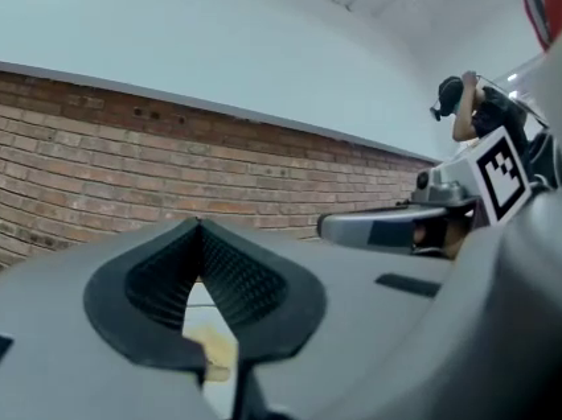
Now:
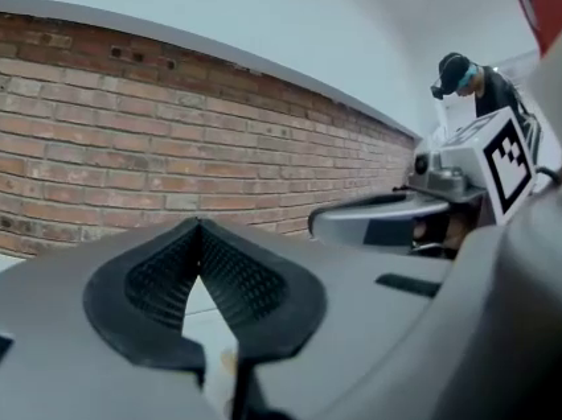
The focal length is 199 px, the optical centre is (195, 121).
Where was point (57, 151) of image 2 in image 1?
[92, 188]
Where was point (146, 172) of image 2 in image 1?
[160, 207]
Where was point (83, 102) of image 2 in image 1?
[113, 151]
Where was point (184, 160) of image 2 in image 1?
[191, 198]
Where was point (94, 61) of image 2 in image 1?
[121, 119]
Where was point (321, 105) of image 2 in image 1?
[322, 144]
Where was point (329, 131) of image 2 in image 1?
[331, 168]
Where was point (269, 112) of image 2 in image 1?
[268, 156]
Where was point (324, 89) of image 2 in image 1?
[321, 130]
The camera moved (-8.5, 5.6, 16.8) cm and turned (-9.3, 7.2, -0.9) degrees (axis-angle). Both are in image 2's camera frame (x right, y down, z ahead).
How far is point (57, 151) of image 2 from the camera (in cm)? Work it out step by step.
Match in image 1: (92, 188)
Lens distortion: too large to triangulate
Depth by eye ≈ 52.3 cm
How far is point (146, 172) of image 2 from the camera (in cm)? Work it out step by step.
Match in image 1: (160, 207)
Lens distortion: small
Corrected for the turn = (160, 207) rotated by (9.3, -7.2, 0.9) degrees = (135, 172)
Parallax in x = 135 − 146 = -11 px
Pixels from centre = 135 − 195 = -60 px
Depth = (focal length × move right − pixels from centre × move ahead) / parallax = (199 × (-8.5) − (-60) × 16.8) / (-11) = (-1691.5 − (-1008)) / (-11) = -683.5 / (-11) = 62.1 cm
